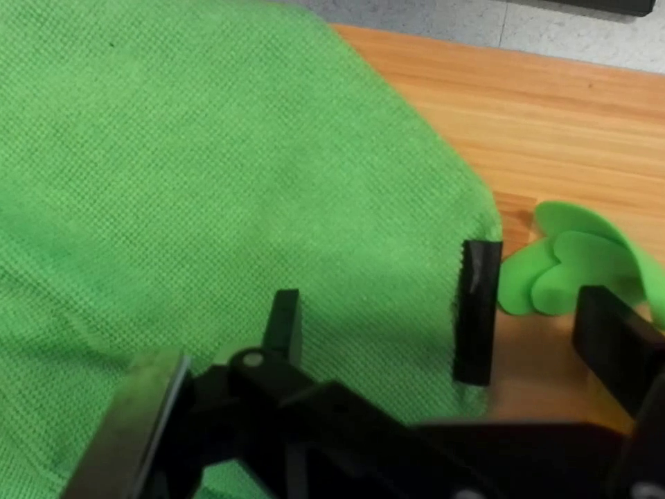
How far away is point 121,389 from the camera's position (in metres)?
0.10

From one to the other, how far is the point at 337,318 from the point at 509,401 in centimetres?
7.2

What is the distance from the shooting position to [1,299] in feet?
0.60

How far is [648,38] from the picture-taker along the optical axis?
2.234 ft

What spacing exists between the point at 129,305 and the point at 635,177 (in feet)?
0.61

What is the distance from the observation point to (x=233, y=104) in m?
0.18

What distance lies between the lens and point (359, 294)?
0.592 feet

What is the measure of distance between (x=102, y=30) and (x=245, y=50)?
2.04 inches

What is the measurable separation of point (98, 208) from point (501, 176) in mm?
146

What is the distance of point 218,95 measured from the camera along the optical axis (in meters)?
0.18

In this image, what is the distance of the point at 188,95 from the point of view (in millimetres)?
185

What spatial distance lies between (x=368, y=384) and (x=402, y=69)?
0.11 meters

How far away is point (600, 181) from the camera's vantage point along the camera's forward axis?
0.18 m

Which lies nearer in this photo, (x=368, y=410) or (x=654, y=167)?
(x=368, y=410)

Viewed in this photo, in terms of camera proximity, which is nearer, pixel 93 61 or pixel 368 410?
pixel 368 410

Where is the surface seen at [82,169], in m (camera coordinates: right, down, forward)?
(-0.090, -0.029, 0.188)

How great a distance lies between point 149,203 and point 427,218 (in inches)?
3.95

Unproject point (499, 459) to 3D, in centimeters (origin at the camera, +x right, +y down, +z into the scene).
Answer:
(2.9, 3.6, 8.6)

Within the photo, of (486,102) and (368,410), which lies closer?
(368,410)

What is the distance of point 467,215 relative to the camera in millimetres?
178

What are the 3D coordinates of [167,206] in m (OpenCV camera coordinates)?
(-0.059, -0.015, 0.187)
